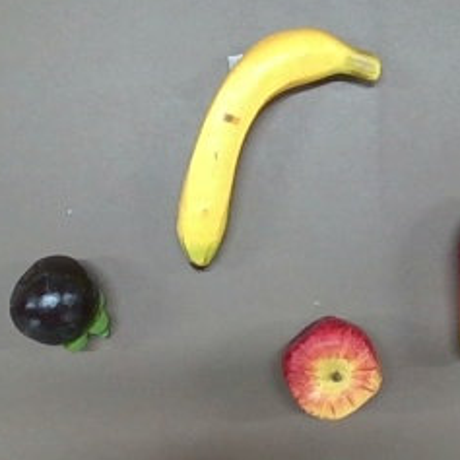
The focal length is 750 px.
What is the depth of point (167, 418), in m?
0.566
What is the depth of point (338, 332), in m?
0.505
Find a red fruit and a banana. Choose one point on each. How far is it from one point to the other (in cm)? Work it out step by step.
Red fruit: at (332, 375), depth: about 49.7 cm
Banana: at (294, 59), depth: about 50.2 cm
Offset across the image: about 21.2 cm
Depth offset = 50.2 - 49.7 = 0.5 cm
Distance = sqrt(offset across the image^2 + depth offset^2) = sqrt(21.2^2 + 0.5^2) = 21.2 cm
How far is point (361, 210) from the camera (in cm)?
54.6
